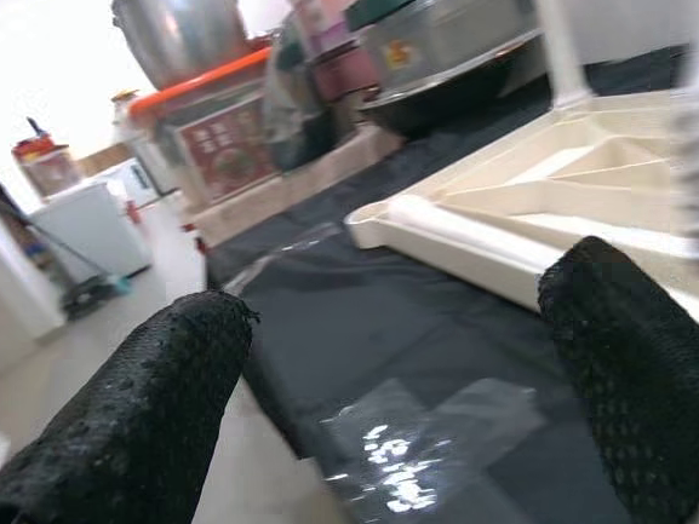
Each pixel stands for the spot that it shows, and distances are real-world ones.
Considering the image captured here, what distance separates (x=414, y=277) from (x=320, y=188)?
2.504 ft

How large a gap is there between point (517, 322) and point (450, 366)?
59 millimetres

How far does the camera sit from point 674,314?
7.1 cm

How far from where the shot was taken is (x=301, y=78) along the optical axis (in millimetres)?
1177

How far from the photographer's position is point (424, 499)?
0.24 metres

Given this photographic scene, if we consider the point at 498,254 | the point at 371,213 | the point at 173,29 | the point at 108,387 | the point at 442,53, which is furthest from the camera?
the point at 173,29

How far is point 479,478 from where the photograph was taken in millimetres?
244

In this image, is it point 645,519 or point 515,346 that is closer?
point 645,519

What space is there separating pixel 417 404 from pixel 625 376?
249 mm

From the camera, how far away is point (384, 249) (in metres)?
0.54

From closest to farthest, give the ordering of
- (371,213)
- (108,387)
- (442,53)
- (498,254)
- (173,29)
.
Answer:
(108,387)
(498,254)
(371,213)
(442,53)
(173,29)

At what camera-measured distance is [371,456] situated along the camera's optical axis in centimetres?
28.5

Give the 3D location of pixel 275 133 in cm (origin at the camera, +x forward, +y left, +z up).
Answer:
(114.5, 17.1, 30.0)

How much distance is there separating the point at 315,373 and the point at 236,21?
996 mm

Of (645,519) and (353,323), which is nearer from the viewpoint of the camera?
(645,519)

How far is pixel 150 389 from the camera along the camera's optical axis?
0.07 m

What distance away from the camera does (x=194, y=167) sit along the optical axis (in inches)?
44.22

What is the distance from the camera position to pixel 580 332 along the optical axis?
0.273 ft

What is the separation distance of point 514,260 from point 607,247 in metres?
0.27

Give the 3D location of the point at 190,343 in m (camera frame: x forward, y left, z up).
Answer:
(0.078, 0.025, -0.013)

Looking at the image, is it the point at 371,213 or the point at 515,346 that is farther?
the point at 371,213

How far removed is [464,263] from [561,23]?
1.251ft

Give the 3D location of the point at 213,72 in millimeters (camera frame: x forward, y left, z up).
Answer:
(1063, 293, 413)
